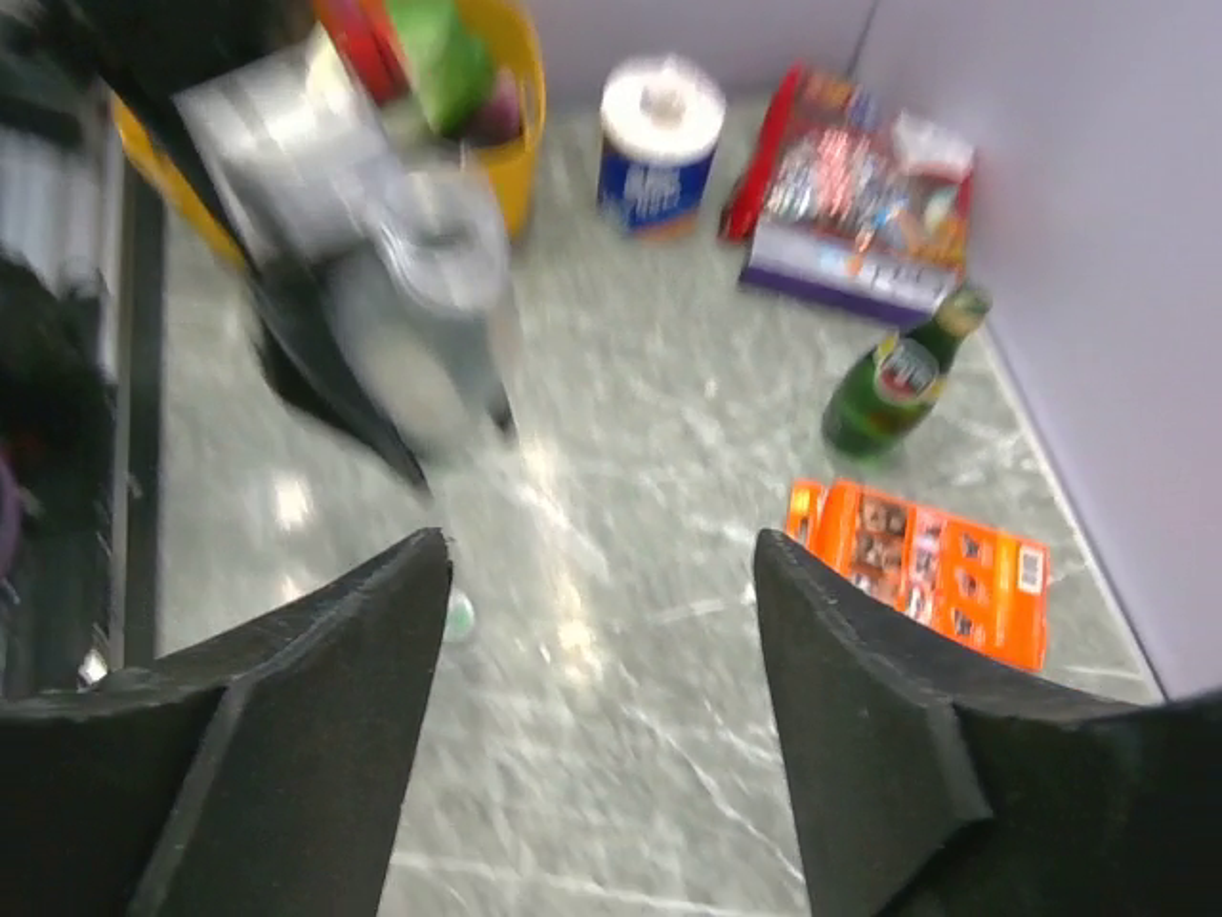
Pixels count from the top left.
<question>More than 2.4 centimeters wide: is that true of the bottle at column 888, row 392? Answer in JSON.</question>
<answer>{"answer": true}</answer>
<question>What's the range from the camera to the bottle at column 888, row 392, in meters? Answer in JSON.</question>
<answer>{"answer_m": 0.536}</answer>
